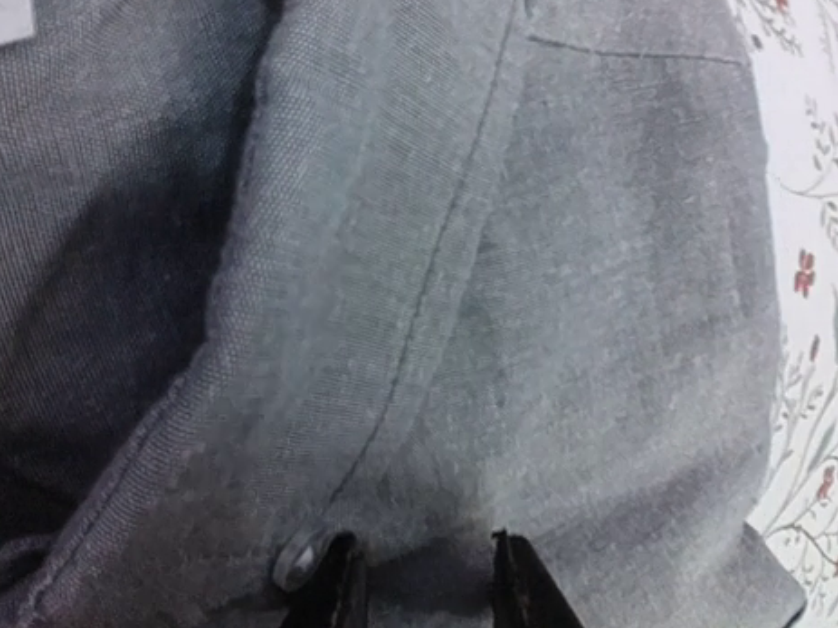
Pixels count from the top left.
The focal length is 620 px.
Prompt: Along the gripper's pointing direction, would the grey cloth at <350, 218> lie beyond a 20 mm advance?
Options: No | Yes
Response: No

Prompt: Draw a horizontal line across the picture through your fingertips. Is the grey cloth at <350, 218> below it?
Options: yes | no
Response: no

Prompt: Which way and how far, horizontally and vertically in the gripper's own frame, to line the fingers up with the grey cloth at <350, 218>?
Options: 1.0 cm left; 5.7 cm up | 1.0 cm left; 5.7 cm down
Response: 1.0 cm left; 5.7 cm up

